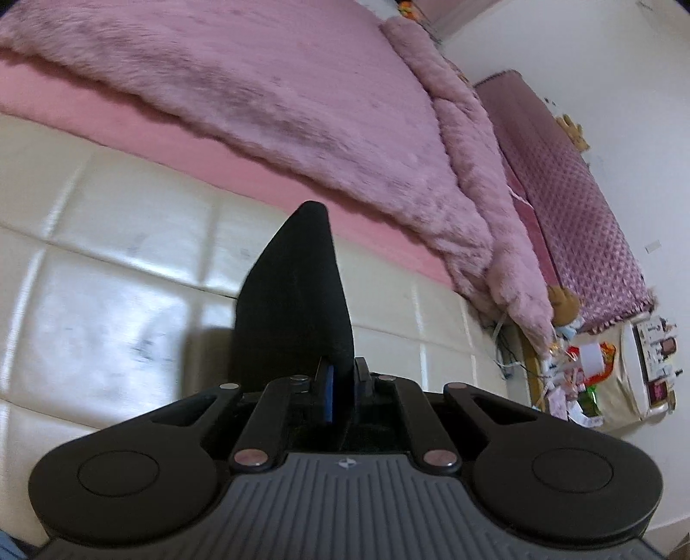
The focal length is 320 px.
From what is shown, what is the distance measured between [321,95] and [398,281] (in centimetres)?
37.8

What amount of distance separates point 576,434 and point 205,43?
0.540m

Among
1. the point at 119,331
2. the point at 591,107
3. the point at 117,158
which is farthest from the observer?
the point at 591,107

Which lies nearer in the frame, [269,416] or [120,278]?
[269,416]

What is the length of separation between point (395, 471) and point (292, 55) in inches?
28.57

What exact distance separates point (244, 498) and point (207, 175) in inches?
17.44

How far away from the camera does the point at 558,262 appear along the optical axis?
1.341 metres

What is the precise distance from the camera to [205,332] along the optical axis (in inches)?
12.98

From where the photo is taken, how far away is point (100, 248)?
272 millimetres

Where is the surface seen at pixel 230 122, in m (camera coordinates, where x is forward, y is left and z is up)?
(0.397, 0.166, 0.242)

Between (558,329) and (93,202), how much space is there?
1.445m

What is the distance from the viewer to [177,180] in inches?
14.43

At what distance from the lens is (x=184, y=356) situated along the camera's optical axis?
0.303 metres

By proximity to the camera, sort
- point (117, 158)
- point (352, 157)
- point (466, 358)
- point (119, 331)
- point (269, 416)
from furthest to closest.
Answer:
point (466, 358) > point (352, 157) > point (117, 158) > point (119, 331) > point (269, 416)

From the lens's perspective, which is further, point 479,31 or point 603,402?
point 479,31

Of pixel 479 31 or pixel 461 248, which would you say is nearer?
pixel 461 248

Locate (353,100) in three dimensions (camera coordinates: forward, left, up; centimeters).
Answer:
(63.7, -1.8, 42.9)

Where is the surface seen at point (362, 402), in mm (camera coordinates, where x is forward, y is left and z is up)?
(103, -6, -38)

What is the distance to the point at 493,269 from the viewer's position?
72.1 cm

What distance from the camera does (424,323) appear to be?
60.9cm

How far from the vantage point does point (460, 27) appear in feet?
5.128

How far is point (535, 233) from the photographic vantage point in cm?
137.6

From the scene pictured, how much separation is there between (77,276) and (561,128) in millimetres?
2420
